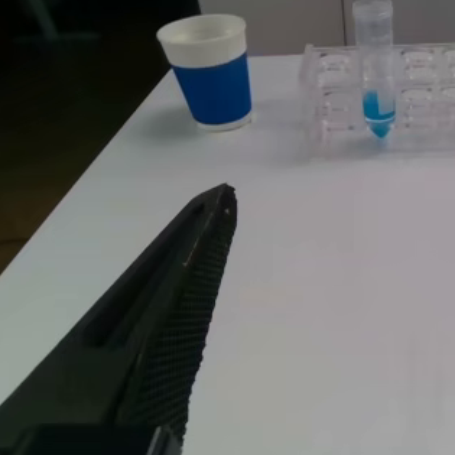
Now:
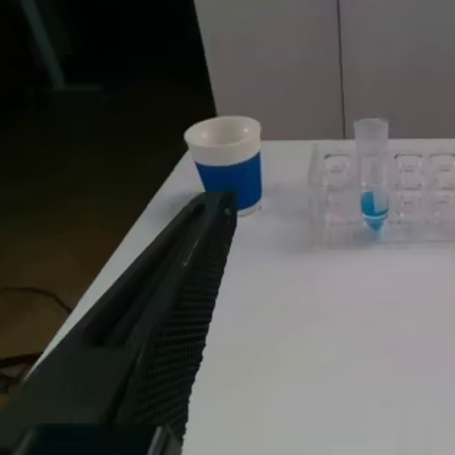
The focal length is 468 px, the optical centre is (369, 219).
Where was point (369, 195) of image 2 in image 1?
[372, 95]
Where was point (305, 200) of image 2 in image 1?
[301, 112]
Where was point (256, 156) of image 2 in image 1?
[241, 58]
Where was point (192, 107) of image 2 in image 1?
hidden
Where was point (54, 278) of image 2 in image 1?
hidden
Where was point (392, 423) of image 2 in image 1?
[402, 342]
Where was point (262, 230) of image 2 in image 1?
[251, 143]
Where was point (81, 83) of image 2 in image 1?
[73, 31]
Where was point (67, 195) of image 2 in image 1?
[64, 146]
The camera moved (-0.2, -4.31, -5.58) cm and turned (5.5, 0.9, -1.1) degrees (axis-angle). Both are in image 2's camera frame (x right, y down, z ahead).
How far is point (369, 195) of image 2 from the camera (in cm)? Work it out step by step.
In image 1: (372, 95)
Lens distortion: small
Corrected for the turn = (372, 95) rotated by (-5.5, -0.9, 1.1) degrees = (367, 142)
Shift in y = 142 - 195 = -53 px
Pixels from centre = 142 - 219 = -77 px
Depth = (focal length * move down - pixels from centre * move ahead) / shift = (468 * (-4.31) - (-77) * (-5.58)) / (-53) = (-2017.08 - 429.66) / (-53) = -2446.74 / (-53) = 46.2 cm
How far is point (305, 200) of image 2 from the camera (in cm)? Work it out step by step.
In image 1: (301, 112)
Lens distortion: small
Corrected for the turn = (301, 112) rotated by (-5.5, -0.9, 1.1) degrees = (296, 157)
Shift in y = 157 - 200 = -43 px
Pixels from centre = 157 - 219 = -62 px
Depth = (focal length * move down - pixels from centre * move ahead) / shift = (468 * (-4.31) - (-62) * (-5.58)) / (-43) = (-2017.08 - 345.96) / (-43) = -2363.04 / (-43) = 55.0 cm
